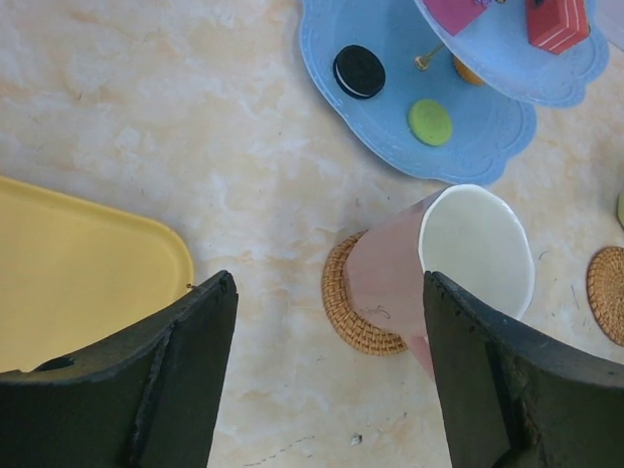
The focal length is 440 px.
Which image direction, left or right, takes a centred tool away from the pink cup?
left
Listing the pink cup and the black sandwich cookie by position from left to right, someone accidentally reversed the order. Which ended up first, the black sandwich cookie or the pink cup?
the pink cup
